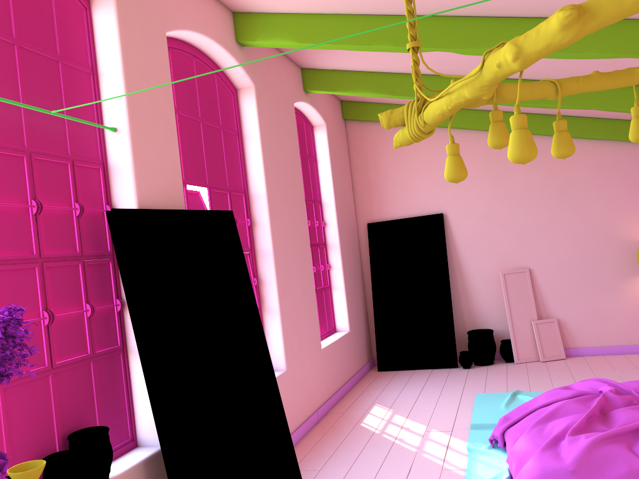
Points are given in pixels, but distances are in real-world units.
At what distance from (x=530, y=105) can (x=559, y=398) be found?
3.18 m

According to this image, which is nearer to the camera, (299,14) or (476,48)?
(476,48)

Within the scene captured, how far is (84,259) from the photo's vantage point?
3280 mm

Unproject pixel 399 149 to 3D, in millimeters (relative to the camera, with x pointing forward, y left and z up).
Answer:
(8383, -1215, 1453)

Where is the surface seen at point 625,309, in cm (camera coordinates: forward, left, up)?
(745, -412, -85)

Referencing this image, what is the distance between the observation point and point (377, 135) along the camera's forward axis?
334 inches

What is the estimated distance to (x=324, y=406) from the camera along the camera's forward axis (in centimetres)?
620

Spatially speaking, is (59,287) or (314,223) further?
(314,223)

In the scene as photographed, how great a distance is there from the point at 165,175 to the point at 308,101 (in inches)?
141

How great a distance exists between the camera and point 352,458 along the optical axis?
4.80 metres

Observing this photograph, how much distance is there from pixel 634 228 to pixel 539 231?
1.18 m

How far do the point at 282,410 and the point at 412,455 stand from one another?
1379 millimetres

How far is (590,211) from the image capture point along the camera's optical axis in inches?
298

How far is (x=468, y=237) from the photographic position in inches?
318

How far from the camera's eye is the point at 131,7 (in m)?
3.66

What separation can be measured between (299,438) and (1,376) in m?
3.88

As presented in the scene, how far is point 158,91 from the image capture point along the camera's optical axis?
12.6 ft

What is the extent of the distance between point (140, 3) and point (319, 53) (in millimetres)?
2717

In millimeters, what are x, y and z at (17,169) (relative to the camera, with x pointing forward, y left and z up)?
(2904, 1584, 399)

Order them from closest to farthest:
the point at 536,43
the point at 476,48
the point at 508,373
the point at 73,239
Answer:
the point at 536,43
the point at 73,239
the point at 476,48
the point at 508,373

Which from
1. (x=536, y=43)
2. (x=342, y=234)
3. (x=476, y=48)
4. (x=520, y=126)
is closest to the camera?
(x=536, y=43)

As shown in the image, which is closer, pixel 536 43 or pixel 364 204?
pixel 536 43

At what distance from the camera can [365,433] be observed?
5.43 metres
